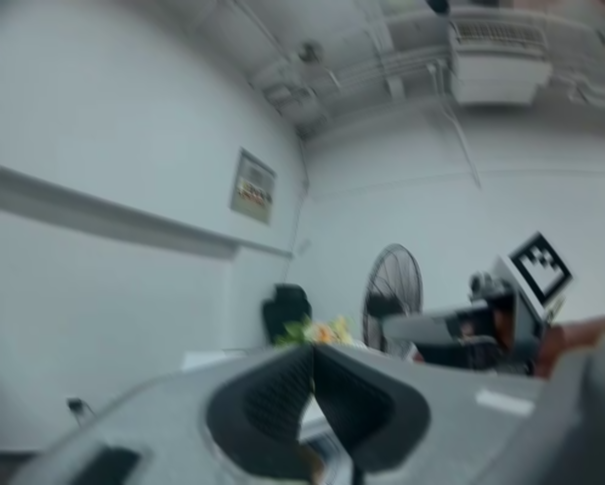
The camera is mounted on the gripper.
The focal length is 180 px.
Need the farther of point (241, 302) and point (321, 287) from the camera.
point (321, 287)
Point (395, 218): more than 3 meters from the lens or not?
no
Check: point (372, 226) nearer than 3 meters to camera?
yes
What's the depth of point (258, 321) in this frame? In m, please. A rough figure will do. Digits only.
1.5
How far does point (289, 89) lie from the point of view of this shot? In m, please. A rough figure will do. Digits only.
1.6
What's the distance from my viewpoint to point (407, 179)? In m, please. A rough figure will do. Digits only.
1.6
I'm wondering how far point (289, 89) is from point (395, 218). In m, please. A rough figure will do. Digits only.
1.7
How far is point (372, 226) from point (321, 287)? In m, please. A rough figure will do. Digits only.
0.8
